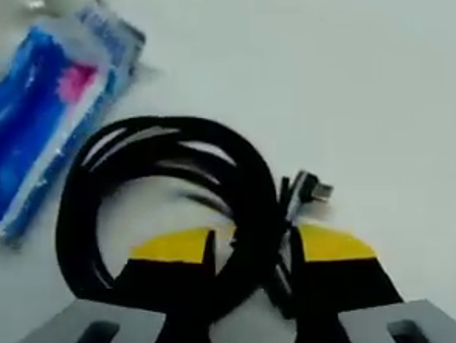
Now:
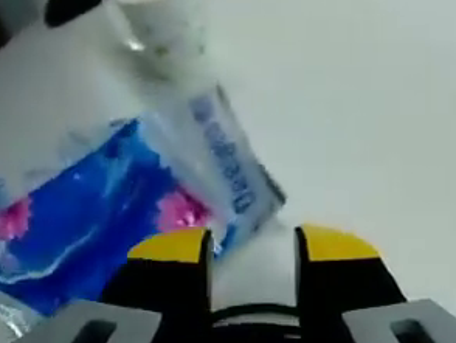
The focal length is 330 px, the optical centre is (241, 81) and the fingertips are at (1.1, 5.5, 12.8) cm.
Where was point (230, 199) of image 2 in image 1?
[109, 56]
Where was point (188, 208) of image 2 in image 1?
[80, 74]
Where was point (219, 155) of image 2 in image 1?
[100, 34]
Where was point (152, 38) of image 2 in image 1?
out of view
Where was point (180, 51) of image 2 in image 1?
out of view
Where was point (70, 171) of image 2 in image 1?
out of view
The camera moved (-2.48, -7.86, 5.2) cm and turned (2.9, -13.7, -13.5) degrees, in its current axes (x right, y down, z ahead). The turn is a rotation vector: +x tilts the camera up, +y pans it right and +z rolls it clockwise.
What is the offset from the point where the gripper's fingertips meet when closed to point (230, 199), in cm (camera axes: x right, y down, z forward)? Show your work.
Same point in image 1: (109, 56)
Lens distortion: small
With the camera's turn undone = (109, 56) rotated by (-2.9, 13.7, 13.5) degrees = (201, 54)
Disparity in y = 54 - 199 = -145 px
Pixels from centre = 54 - 81 = -27 px
Depth = (focal length × move down - pixels from centre × move ahead) / disparity = (330 × (-7.86) - (-27) × 5.2) / (-145) = (-2593.8 - (-140.4)) / (-145) = -2453.4 / (-145) = 16.9 cm
Right of the camera ≈ -0.6 cm
Down from the camera ≈ 6.3 cm
Offset = (right, down, depth) - fingertips = (-0.6, 6.3, 16.9) - (1.1, 5.5, 12.8) = (-1.7, 0.8, 4.1) cm
Would the fingertips close on that exact spot? no
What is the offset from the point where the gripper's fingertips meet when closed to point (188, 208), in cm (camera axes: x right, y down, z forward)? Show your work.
Same point in image 1: (80, 74)
Lens distortion: too large to triangulate
Depth ≈ 16.2 cm
Right of the camera ≈ -2.8 cm
Down from the camera ≈ 6.7 cm
Offset = (right, down, depth) - fingertips = (-2.8, 6.7, 16.2) - (1.1, 5.5, 12.8) = (-3.9, 1.2, 3.4) cm
Would the fingertips close on that exact spot? no
